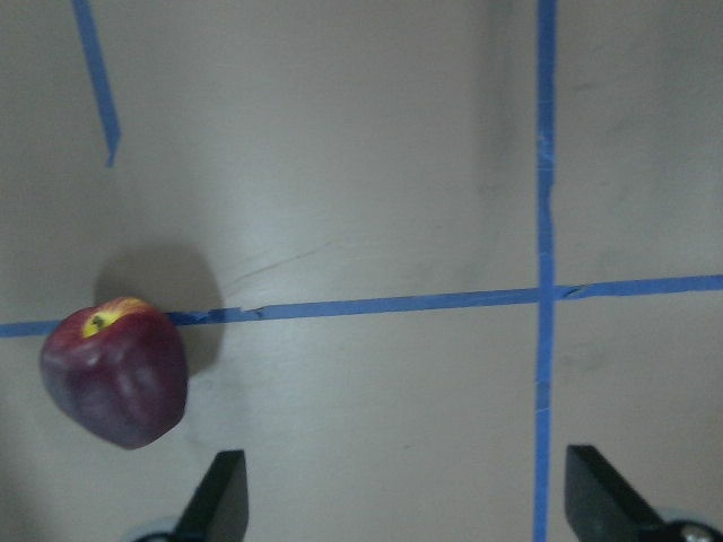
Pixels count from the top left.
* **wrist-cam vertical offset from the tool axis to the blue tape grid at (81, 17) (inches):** up 6.9
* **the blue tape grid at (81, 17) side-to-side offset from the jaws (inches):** left 6.2
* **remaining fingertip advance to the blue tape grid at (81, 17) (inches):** 5.0
